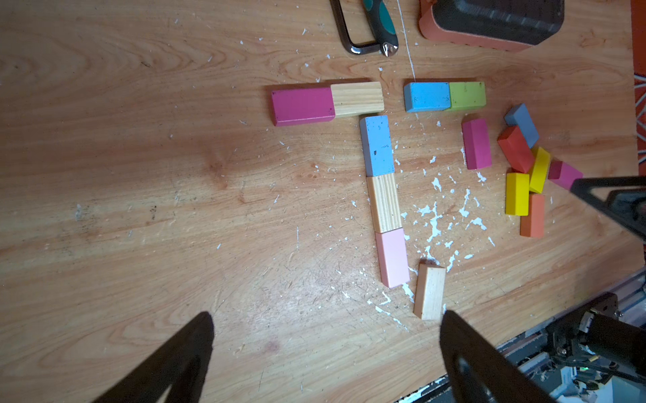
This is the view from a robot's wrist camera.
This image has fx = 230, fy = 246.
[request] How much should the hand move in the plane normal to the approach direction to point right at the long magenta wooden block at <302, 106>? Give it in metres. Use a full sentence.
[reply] It's 0.023 m to the left and 0.060 m up in the gripper's frame.
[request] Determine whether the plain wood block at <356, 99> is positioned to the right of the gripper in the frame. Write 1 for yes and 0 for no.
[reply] 1
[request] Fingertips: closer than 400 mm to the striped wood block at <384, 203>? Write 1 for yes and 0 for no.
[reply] 1
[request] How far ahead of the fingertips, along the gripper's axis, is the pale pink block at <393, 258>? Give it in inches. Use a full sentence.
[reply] Along where the gripper points, the separation between its tips and the pale pink block at <393, 258> is 5.3 in.
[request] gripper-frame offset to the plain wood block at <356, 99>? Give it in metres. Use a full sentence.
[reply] It's 0.032 m to the right, 0.064 m up and 0.194 m forward.
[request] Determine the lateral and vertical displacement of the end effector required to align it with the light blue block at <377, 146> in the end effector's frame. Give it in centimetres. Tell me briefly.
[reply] Go 5.5 cm to the right and 2.1 cm up.
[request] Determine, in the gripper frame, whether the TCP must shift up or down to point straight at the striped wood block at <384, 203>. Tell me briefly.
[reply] Go down.
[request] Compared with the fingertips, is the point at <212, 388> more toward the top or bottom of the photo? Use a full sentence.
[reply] The point at <212, 388> is nearer the bottom of the photo than the fingertips.
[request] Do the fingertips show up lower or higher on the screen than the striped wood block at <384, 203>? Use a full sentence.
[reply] In the 2D image, the fingertips appear lower than the striped wood block at <384, 203>.
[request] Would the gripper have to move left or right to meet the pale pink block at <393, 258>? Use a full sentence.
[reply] Aligning the TCP with the pale pink block at <393, 258> requires a shift to the right.
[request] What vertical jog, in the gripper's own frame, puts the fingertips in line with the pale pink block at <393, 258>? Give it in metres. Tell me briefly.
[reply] Move 0.086 m down.
